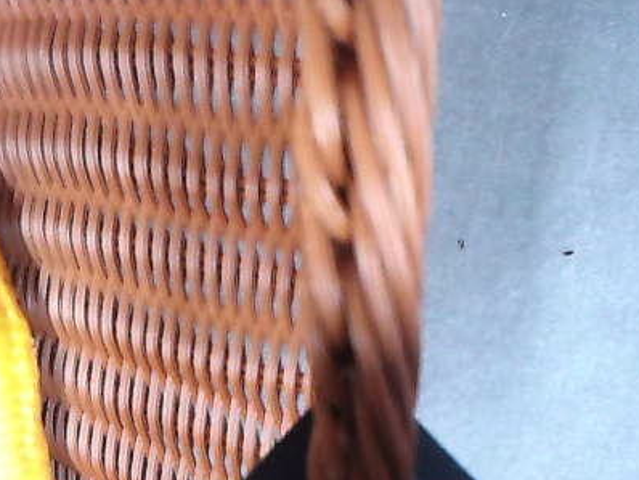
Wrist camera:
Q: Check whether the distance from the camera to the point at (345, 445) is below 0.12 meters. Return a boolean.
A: true
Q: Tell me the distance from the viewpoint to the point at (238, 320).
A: 0.18 meters
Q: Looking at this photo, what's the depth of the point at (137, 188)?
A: 0.20 meters
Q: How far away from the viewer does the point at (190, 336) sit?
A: 0.19 meters
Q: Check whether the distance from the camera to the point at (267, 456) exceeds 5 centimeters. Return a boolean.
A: true
